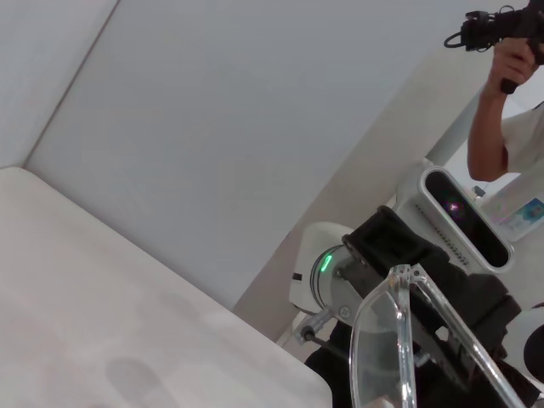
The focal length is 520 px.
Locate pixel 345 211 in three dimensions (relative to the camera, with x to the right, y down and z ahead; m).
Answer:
(0.272, 0.016, 1.777)

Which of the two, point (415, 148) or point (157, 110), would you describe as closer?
point (157, 110)

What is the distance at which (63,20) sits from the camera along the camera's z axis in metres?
0.640

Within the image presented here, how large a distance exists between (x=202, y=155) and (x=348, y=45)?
259 mm

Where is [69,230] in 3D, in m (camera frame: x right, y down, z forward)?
(-0.272, 0.034, 0.721)

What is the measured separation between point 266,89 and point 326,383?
17.86 inches

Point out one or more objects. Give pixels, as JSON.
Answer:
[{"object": "clear glasses", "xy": [382, 358]}, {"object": "person", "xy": [489, 140]}]

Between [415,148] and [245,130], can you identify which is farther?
[415,148]

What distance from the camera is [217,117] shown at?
2.480ft

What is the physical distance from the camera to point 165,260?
81.0 cm

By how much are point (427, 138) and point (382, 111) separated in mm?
1036

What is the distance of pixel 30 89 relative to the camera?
676mm

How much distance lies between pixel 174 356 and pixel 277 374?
178 mm

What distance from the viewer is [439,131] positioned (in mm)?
1712

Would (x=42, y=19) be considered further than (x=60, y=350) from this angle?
Yes

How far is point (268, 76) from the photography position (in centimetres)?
73.6

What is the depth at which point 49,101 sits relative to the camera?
0.744 metres

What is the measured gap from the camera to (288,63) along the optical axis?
2.392 feet
